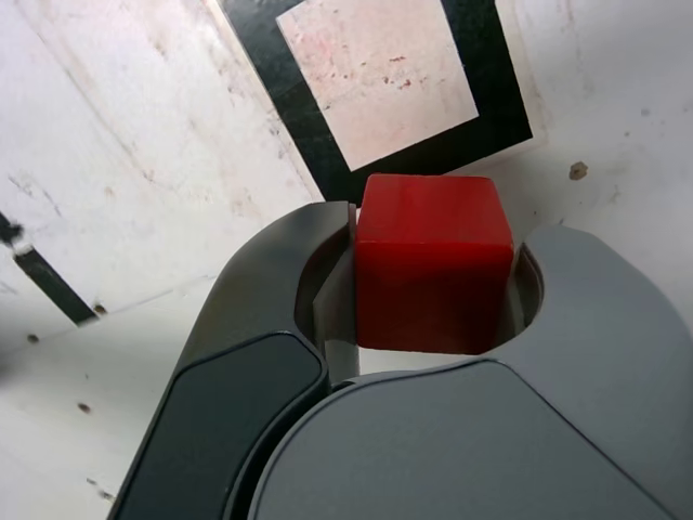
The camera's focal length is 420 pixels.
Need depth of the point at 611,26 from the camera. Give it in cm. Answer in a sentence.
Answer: The image puts the point at 611,26 at a depth of 15.6 cm.
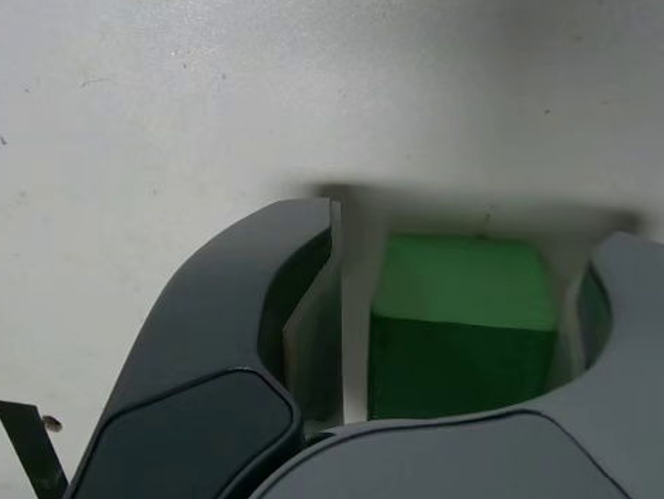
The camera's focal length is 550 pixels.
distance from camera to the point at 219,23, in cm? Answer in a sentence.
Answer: Relative to the camera, the point at 219,23 sits at a depth of 12.8 cm.
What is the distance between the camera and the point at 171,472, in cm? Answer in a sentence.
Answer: The camera sees the point at 171,472 at a depth of 6.3 cm.
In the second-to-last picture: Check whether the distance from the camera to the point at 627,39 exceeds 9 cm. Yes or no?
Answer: yes
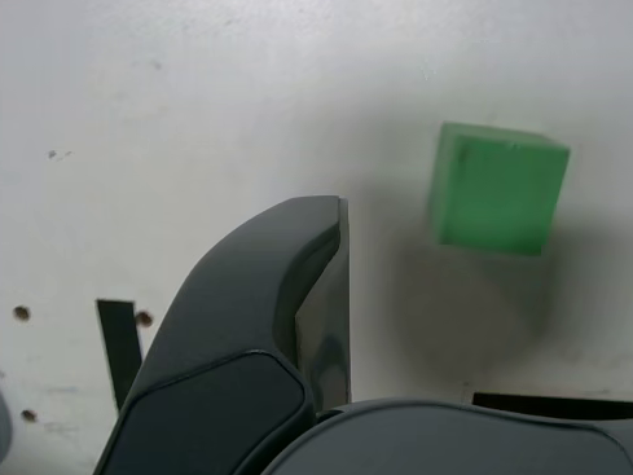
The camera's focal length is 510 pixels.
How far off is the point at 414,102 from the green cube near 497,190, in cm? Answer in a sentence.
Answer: The distance from the green cube near 497,190 to the point at 414,102 is 5.2 cm.
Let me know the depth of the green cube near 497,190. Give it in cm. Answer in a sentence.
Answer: From the lens, the green cube near 497,190 is about 18.0 cm away.
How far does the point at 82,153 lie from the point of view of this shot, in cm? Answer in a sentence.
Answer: From the look of it, the point at 82,153 is 22.7 cm from the camera.
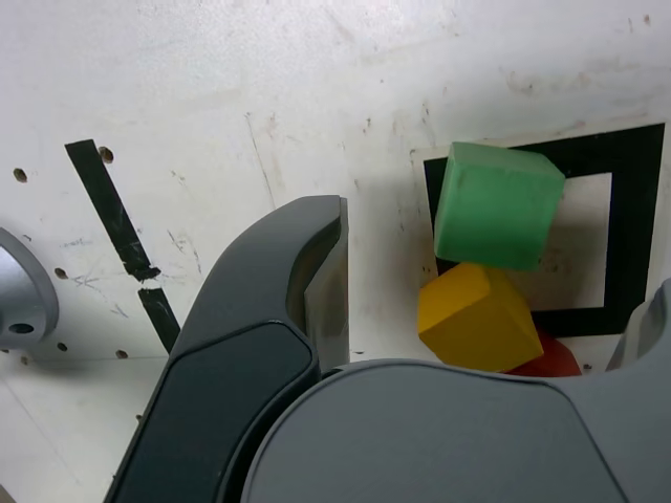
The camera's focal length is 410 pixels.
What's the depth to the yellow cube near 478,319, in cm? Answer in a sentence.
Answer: Relative to the camera, the yellow cube near 478,319 sits at a depth of 17.6 cm.
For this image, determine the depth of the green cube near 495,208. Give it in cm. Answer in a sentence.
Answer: The camera sees the green cube near 495,208 at a depth of 15.3 cm.
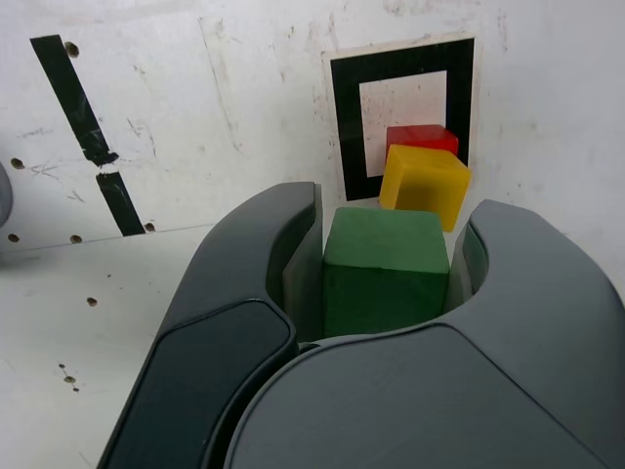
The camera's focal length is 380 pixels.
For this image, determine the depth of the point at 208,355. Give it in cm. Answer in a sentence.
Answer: The point at 208,355 has a depth from the camera of 6.8 cm.
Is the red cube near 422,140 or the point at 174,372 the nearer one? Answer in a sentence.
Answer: Between the red cube near 422,140 and the point at 174,372, the lens is nearest to the point at 174,372.
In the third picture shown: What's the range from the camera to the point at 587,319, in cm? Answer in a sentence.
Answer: The point at 587,319 sits 23.2 cm from the camera.
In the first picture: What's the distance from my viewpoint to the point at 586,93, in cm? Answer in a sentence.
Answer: The camera sees the point at 586,93 at a depth of 16.8 cm.
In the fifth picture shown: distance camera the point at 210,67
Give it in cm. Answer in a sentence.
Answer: Along the camera's viewing axis, the point at 210,67 is 25.6 cm out.
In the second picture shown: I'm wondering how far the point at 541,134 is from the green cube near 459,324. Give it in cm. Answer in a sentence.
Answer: Going straight from the green cube near 459,324 to the point at 541,134 covers 5.1 cm.
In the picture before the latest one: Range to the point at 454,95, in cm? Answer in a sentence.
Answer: The camera sees the point at 454,95 at a depth of 17.2 cm.
